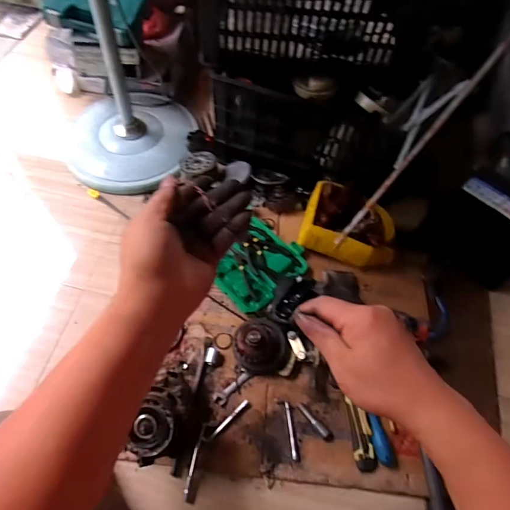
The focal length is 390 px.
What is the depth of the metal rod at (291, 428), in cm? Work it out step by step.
Edges: (288, 401), (296, 462)
True span ≈ 11.9 cm
Apparent span = √((296 − 288)² + (462 − 401)²) = 62 px
Depth = focal length × true span / apparent span = 390 × 11.9 / 62 = 74.9 cm
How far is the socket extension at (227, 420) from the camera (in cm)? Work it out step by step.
Edges: (208, 440), (249, 401)
True span ≈ 11.2 cm
Apparent span = √((249 − 208)² + (440 − 401)²) = 57 px
Depth = focal length × true span / apparent span = 390 × 11.2 / 57 = 76.6 cm
